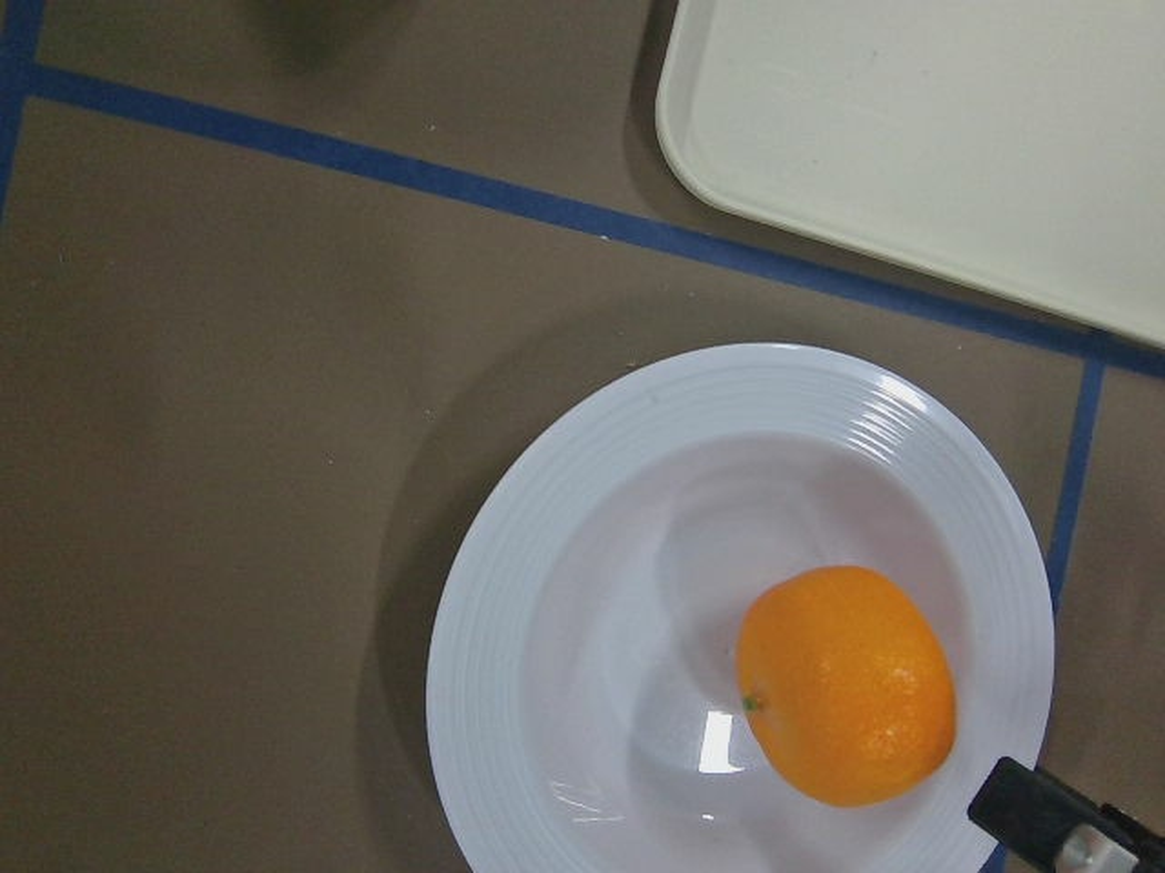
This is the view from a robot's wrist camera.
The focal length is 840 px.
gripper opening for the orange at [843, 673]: 66 mm.
